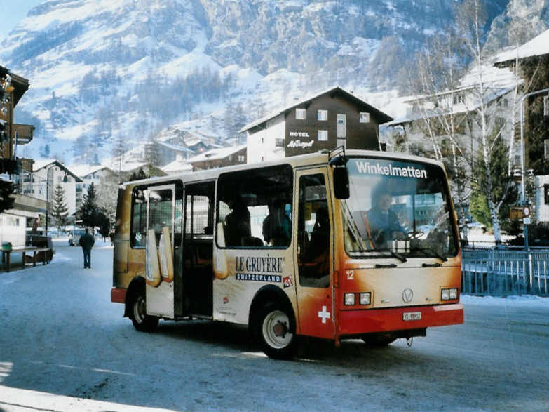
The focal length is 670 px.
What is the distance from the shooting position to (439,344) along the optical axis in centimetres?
1006

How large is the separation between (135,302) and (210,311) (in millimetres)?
2495

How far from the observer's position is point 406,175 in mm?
8967

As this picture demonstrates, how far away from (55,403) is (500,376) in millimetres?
4870

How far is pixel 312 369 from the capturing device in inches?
325

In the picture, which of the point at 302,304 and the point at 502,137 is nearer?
the point at 302,304

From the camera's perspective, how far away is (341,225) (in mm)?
8183

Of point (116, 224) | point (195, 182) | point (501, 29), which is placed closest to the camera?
point (195, 182)

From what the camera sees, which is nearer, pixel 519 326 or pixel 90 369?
pixel 90 369

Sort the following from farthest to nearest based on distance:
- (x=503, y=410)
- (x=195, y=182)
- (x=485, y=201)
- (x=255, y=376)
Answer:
1. (x=485, y=201)
2. (x=195, y=182)
3. (x=255, y=376)
4. (x=503, y=410)

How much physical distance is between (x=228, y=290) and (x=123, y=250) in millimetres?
3675

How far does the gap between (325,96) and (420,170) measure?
202ft

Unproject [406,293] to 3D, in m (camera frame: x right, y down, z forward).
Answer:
(1.66, 1.11, 8.49)

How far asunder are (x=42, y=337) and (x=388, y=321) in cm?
590

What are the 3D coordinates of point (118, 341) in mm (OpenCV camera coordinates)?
(-2475, 2142, 10632)

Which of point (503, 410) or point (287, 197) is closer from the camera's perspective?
point (503, 410)

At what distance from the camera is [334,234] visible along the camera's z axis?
26.7 feet

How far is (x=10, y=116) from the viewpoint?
142 ft

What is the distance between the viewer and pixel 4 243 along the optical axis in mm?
34574

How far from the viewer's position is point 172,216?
11.4 metres

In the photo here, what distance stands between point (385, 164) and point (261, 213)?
1887mm

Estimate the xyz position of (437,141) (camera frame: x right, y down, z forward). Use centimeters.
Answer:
(965, -381, 3975)

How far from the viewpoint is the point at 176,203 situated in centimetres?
1135
